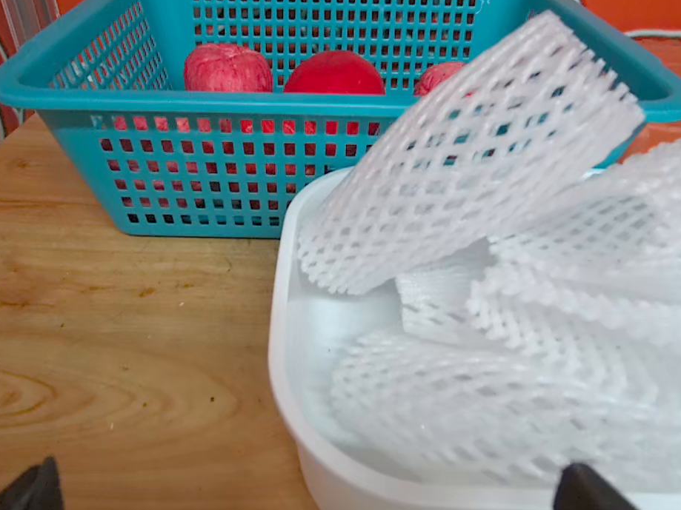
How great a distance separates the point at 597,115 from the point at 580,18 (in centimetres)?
20.7

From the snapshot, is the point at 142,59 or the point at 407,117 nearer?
the point at 407,117

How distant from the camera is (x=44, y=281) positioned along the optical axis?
0.28 meters

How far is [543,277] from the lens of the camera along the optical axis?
0.18m

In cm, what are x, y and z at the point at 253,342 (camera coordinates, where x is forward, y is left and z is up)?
(25.5, 4.5, -4.0)

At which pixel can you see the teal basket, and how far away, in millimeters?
(207, 178), 266 millimeters

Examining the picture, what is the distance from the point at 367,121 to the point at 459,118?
0.07 metres

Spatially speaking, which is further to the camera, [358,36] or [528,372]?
[358,36]

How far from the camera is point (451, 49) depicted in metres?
0.44

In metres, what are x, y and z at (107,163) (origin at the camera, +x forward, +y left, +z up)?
(0.257, 0.126, 0.046)

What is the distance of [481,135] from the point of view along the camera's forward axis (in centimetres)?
17.0

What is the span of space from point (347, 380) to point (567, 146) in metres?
0.12

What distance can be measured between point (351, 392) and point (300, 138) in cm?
11.5

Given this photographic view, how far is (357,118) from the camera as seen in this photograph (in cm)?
22.8

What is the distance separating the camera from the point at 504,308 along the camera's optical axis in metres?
0.18

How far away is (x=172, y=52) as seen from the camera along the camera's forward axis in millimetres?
418

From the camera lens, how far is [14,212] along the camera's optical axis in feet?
1.06

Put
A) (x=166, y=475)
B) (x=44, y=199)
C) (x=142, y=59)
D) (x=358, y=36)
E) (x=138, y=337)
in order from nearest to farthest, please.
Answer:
(x=166, y=475) < (x=138, y=337) < (x=44, y=199) < (x=142, y=59) < (x=358, y=36)
